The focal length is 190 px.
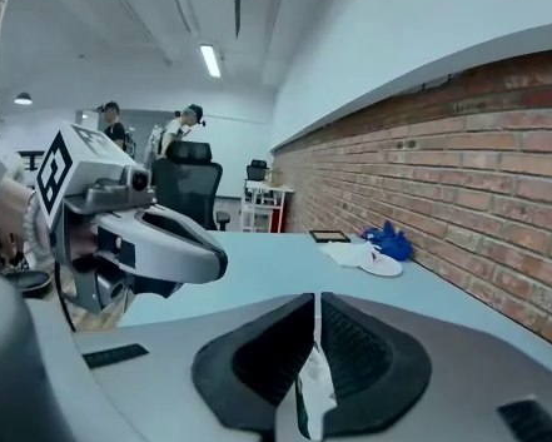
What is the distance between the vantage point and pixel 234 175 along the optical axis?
14.433 ft

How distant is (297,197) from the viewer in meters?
2.225

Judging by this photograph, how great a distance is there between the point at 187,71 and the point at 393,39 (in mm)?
5090

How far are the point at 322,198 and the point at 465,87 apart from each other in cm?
119.3

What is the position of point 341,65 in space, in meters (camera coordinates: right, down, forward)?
(0.369, -0.973, 0.901)

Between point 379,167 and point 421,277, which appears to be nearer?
point 421,277

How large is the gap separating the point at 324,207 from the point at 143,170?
1.339 metres

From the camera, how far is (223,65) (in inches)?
131.95

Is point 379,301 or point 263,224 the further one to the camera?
point 263,224

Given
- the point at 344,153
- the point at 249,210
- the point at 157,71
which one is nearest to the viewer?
the point at 344,153

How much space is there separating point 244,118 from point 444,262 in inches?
184.64

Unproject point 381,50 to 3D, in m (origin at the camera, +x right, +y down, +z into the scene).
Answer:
(0.417, -0.730, 0.532)

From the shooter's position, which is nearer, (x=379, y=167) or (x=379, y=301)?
(x=379, y=301)

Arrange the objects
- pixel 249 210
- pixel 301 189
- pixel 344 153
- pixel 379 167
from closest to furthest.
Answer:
pixel 379 167 → pixel 344 153 → pixel 301 189 → pixel 249 210

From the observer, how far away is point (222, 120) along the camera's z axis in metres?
4.115

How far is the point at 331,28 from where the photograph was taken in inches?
41.31

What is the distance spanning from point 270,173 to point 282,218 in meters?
0.730

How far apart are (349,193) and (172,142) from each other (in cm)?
134.0

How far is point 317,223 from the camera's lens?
1.562m

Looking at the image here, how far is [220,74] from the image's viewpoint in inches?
138.97

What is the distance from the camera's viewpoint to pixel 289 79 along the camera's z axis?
2620 mm

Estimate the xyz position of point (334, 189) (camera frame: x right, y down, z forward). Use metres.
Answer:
(0.407, -0.217, 1.255)

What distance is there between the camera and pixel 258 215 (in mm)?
2750
